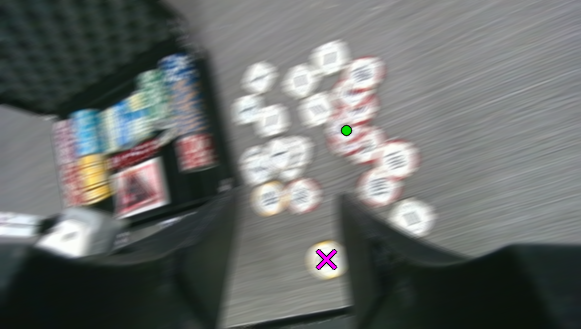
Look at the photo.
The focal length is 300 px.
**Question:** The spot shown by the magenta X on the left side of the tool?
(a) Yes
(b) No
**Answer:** b

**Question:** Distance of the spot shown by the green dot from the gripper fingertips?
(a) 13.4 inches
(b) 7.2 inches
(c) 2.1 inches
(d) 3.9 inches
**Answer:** b

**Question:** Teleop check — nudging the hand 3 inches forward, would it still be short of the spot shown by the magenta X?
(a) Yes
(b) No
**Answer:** b

